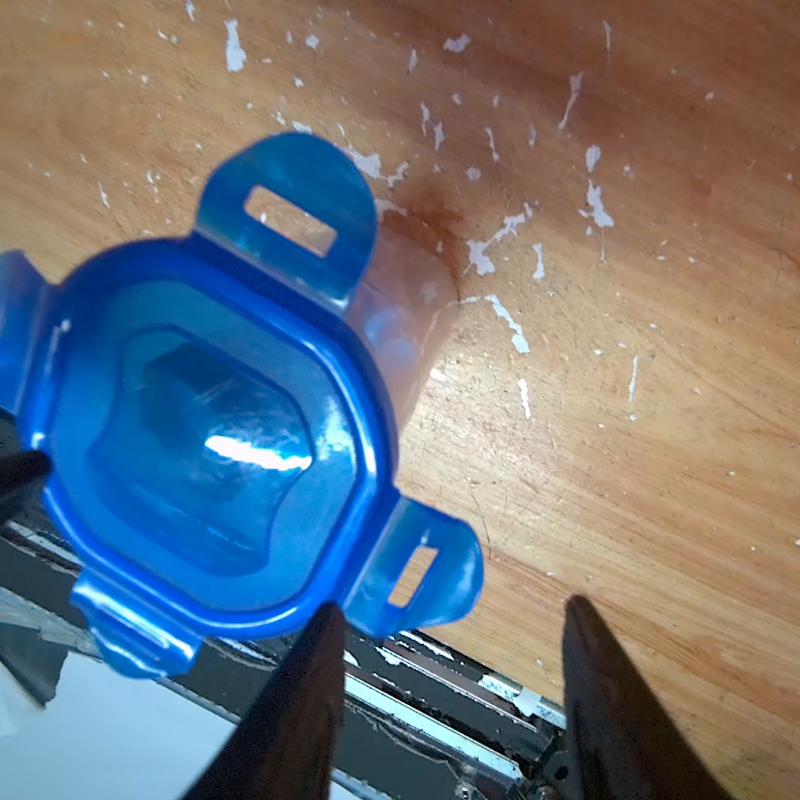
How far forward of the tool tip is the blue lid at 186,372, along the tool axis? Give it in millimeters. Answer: 24 millimeters
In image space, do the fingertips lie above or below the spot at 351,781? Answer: above
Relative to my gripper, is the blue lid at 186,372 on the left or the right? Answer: left
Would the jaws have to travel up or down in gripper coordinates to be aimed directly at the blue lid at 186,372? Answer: up
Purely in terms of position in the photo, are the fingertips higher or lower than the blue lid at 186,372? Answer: lower
